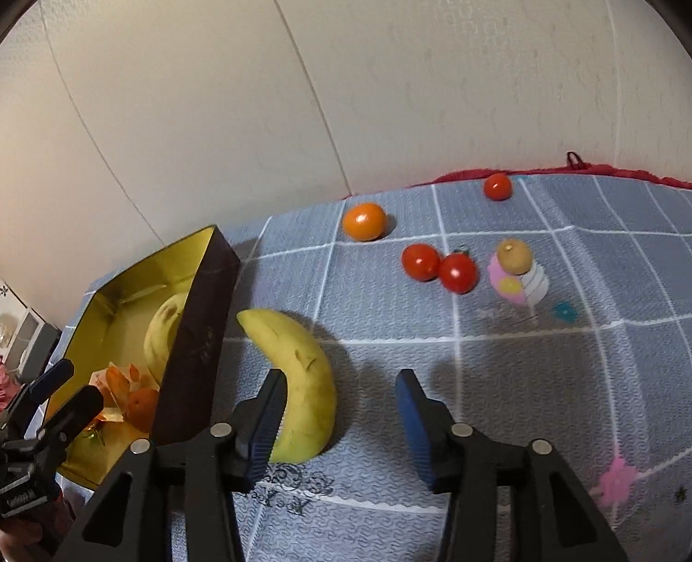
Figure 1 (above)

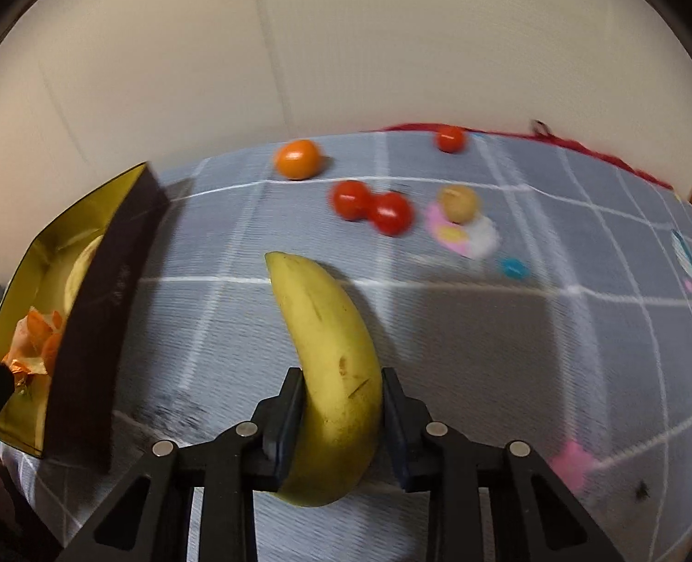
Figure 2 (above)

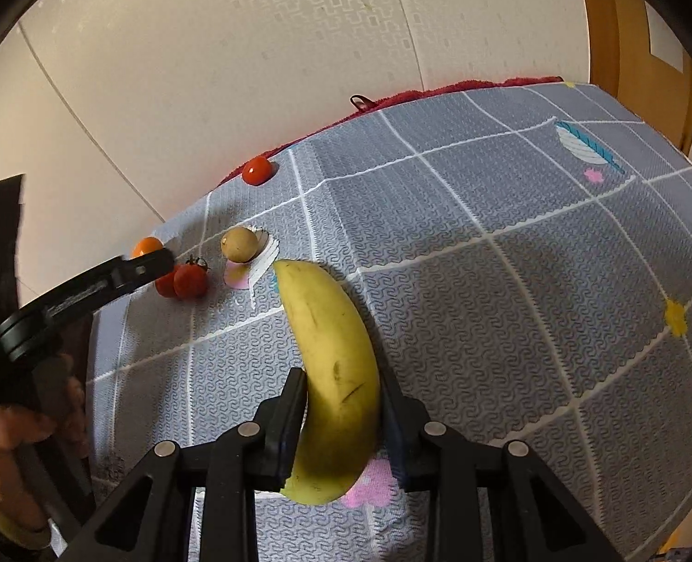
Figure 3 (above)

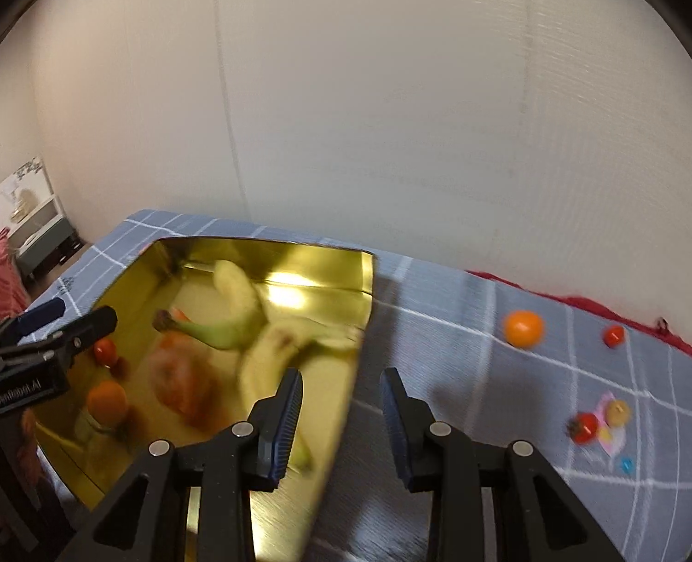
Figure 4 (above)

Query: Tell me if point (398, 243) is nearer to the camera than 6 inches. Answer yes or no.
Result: No.
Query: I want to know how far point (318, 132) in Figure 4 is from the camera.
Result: 12.6 inches.
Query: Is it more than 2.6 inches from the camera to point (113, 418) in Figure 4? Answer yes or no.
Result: Yes.
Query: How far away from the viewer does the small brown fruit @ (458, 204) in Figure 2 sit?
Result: 6.6 inches.
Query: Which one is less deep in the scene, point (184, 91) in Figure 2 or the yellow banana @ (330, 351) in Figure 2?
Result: The yellow banana @ (330, 351) in Figure 2.
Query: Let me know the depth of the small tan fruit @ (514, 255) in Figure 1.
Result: 6.9 inches.
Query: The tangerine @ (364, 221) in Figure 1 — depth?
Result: 9.7 inches.
